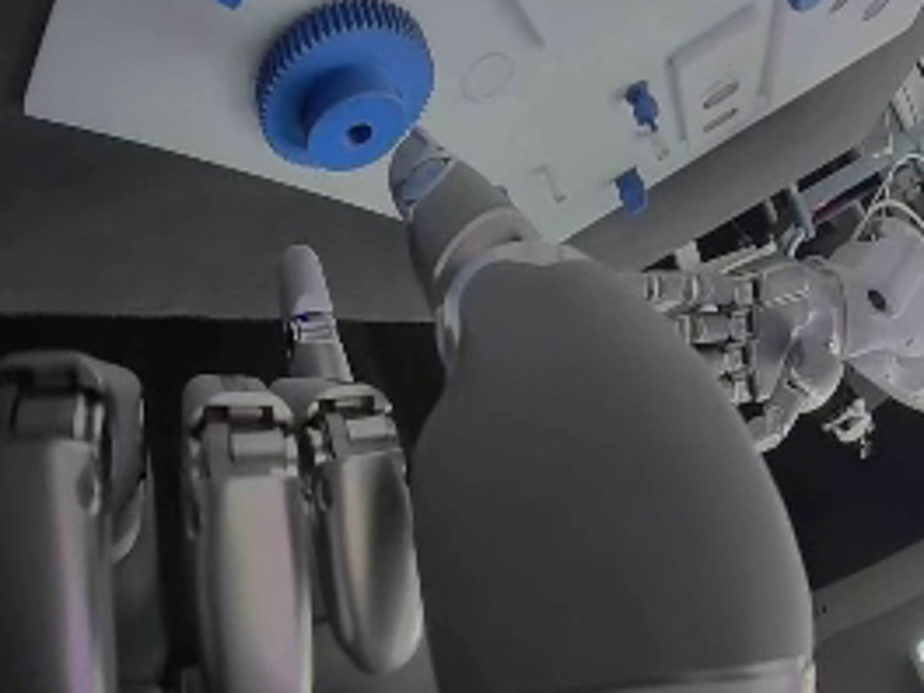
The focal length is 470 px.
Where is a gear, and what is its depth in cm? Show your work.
Pixel: (341, 82)
Endpoints: (344, 1), (344, 169)
Size in the image = 169 − 1 = 168 px
True size ≈ 4.7 cm
Distance = focal length × true size ÷ size in the image = 470 × 4.7 ÷ 168 = 13.1 cm
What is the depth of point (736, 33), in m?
0.185
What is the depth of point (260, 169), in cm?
17.6
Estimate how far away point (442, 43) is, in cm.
15.4
